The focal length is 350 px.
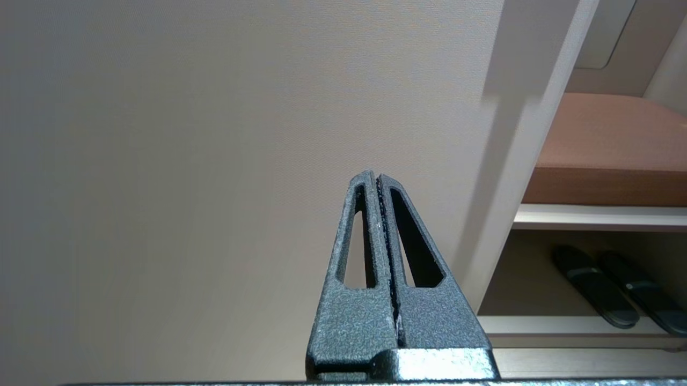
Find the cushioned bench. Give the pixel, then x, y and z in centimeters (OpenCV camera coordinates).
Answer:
[607, 145], at (52.2, -10.6, 68.5)

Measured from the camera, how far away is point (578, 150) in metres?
0.655

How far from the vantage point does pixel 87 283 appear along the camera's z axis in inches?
21.69

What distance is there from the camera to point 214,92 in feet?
1.290

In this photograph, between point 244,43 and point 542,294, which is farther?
point 542,294

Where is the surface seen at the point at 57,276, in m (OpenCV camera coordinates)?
(-0.444, 0.120, 0.538)

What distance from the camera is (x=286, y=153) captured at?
1.446 feet

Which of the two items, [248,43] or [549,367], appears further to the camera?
[549,367]

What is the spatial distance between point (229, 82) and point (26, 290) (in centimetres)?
49.7

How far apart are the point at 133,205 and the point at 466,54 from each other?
0.462m

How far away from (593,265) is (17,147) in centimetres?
126.4

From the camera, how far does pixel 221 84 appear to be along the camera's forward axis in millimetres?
389

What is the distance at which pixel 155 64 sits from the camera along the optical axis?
373 millimetres

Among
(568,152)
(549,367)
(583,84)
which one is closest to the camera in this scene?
(568,152)

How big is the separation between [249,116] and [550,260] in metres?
0.987

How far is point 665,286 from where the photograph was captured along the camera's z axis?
929mm

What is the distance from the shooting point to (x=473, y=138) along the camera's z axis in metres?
0.442

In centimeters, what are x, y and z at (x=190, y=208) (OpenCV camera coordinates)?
(-21.1, 1.4, 48.1)

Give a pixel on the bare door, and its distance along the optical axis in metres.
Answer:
(215,133), 0.421 metres
